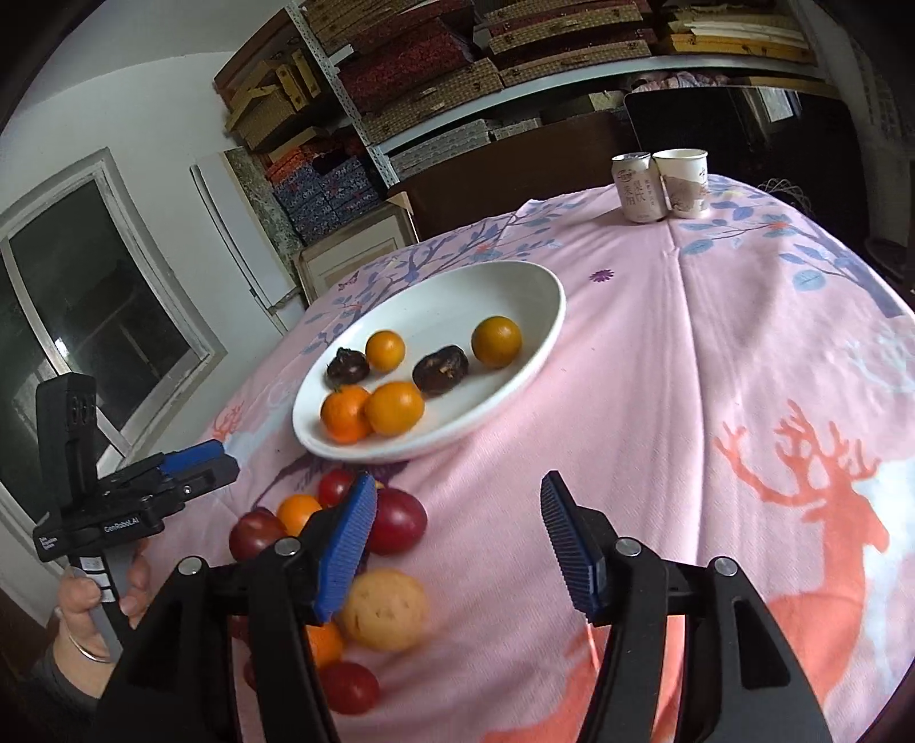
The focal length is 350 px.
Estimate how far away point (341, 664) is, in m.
0.118
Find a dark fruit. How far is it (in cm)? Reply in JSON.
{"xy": [401, 519], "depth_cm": 16.7}
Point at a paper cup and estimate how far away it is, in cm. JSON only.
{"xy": [684, 168], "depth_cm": 29.2}
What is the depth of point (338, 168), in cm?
125.4
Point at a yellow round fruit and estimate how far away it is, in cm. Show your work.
Location: (497, 336)
Edge pixels: (478, 359), (514, 323)
Apparent size = √((514 - 478)² + (359 - 323)²) = 51 px
True size ≈ 3.7 cm
Distance = focal length · true size / apparent size = 350 · 3.7 / 51 = 25.4 cm
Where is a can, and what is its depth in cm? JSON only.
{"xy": [636, 176], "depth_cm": 33.7}
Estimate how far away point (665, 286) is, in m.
0.260
